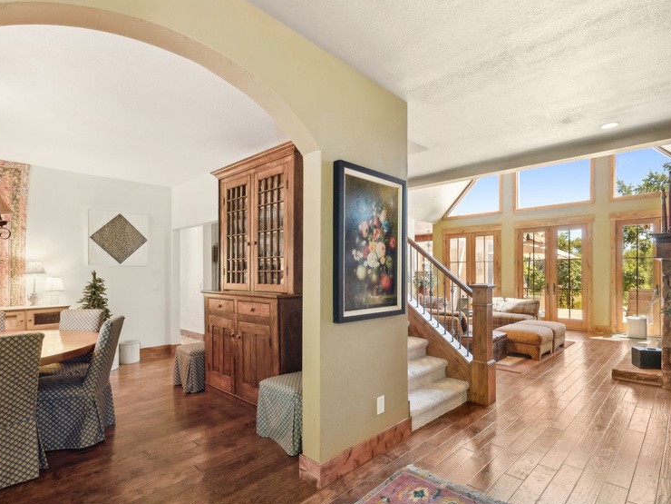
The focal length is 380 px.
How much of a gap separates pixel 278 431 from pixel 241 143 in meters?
2.93

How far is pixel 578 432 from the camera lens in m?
2.91

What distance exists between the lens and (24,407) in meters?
2.43

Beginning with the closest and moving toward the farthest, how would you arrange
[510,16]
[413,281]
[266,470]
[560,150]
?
[510,16] < [266,470] < [560,150] < [413,281]

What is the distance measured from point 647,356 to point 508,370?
1.54 meters

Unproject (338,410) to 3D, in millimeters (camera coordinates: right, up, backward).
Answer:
(24, -1013, -2396)

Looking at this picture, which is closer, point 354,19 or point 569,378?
point 354,19

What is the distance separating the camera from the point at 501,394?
391cm

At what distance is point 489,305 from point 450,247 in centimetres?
638

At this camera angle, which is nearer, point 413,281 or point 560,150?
point 560,150

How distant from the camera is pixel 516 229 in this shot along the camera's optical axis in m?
8.69

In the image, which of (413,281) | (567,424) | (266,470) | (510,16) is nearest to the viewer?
(510,16)

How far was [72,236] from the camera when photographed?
5.37m

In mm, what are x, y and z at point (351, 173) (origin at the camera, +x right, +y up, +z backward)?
(108, 497, -2505)

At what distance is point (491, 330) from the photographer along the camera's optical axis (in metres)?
3.66

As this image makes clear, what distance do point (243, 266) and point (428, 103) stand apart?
2294 mm

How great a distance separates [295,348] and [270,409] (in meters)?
0.60

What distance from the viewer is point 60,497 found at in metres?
2.20

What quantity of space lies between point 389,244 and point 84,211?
15.4ft

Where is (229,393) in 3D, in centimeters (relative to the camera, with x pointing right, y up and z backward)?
(-104, -141, -377)

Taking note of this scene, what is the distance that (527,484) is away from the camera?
2.21 meters

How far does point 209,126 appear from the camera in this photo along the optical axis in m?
3.72

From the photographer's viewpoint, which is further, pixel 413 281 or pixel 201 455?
pixel 413 281
